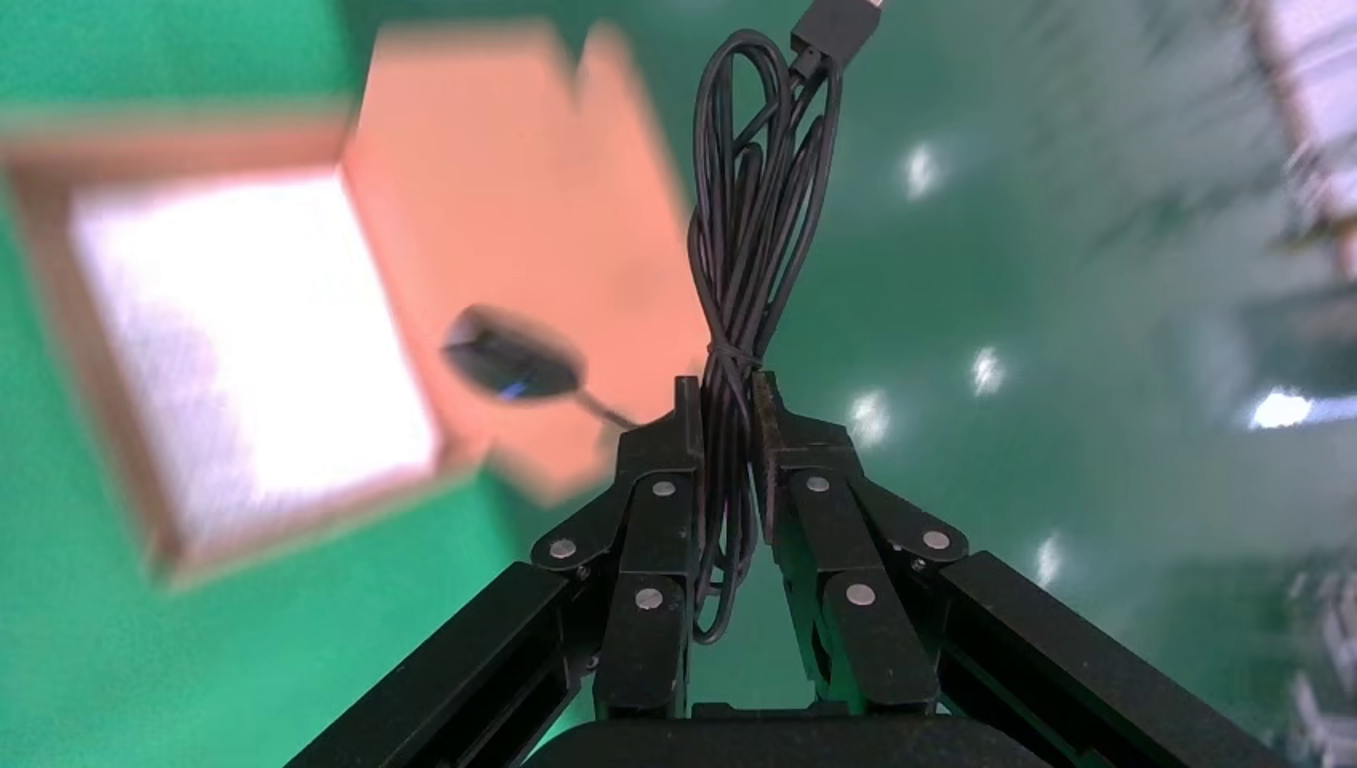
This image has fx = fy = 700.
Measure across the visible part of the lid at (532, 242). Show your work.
True size ≈ 23.1 cm
Endpoints: (391, 294), (678, 189)
Apparent size = √((678 − 391)² + (294 − 189)²) = 306 px
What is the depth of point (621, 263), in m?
0.510
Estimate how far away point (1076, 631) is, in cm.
8.3
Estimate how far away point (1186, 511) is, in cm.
110.6
